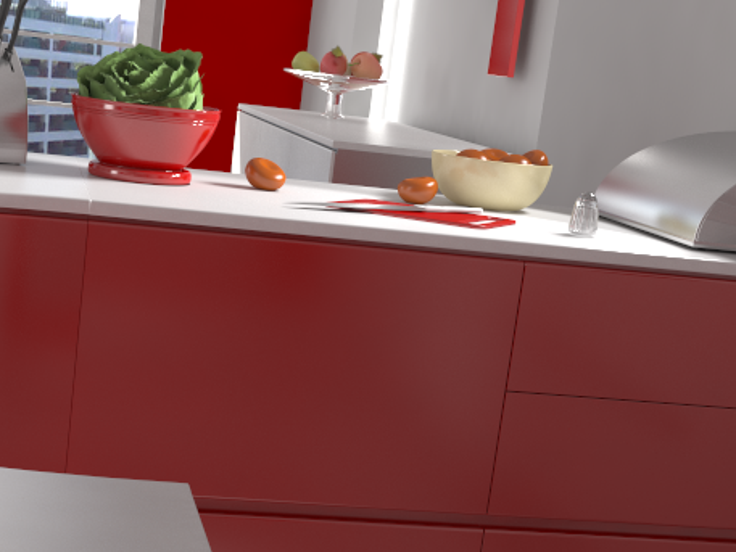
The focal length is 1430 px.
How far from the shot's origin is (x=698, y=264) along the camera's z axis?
80.8 inches

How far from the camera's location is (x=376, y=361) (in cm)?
197

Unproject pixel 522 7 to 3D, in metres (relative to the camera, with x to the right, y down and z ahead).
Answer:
(0.47, -0.81, 4.41)

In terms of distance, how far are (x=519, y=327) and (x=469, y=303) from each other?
82 millimetres

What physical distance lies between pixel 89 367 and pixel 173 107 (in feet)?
1.45

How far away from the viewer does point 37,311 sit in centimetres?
185

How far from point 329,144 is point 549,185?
2.13 feet

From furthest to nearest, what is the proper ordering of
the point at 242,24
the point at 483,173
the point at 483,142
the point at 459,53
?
the point at 242,24
the point at 459,53
the point at 483,142
the point at 483,173

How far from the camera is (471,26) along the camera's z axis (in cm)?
505

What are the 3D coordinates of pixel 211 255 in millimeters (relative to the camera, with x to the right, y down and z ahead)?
(-207, -28, 1888)

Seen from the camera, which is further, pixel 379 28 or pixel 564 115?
pixel 379 28

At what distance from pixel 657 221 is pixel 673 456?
1.27ft

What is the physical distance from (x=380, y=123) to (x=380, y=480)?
3465 millimetres

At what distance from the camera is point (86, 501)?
66cm

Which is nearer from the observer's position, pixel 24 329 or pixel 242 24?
pixel 24 329

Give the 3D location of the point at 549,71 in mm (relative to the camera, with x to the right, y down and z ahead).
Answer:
(456, -514, 3666)

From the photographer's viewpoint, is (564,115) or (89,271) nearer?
(89,271)

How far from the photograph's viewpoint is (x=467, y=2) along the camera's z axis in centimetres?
511

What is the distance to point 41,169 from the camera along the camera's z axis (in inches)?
84.1

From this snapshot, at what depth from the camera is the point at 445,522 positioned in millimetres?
2049

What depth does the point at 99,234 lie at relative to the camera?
1850mm

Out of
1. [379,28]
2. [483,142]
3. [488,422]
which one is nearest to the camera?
[488,422]

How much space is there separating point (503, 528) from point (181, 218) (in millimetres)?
656
